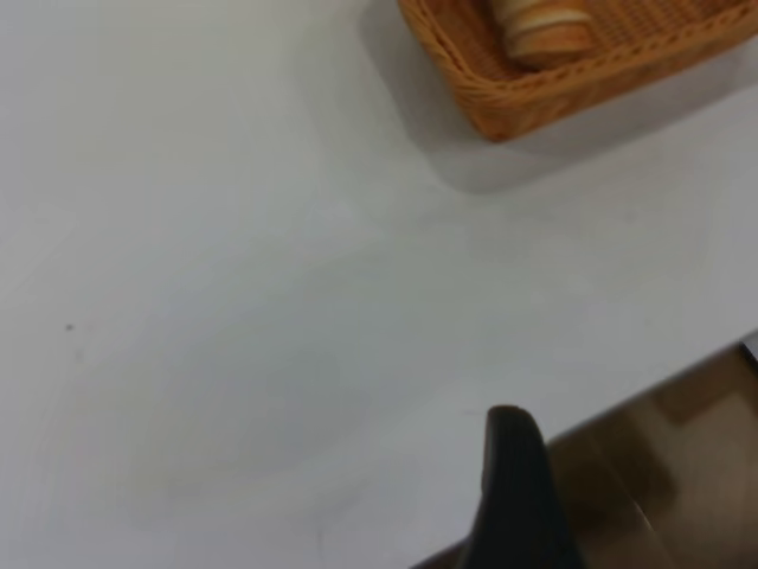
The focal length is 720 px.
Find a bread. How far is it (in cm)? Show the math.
Position in the image: (546, 32)
Opposite edges: (503, 34), (591, 34)
Span in pixels = 591 − 503 = 88 px
True span ≈ 6.0 cm
Depth = focal length × true span ÷ span in pixels = 720 × 6.0 ÷ 88 = 49.1 cm
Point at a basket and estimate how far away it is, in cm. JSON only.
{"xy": [651, 40], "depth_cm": 44.6}
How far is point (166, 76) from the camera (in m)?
0.552
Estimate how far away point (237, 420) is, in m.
0.432
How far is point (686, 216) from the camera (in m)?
0.486
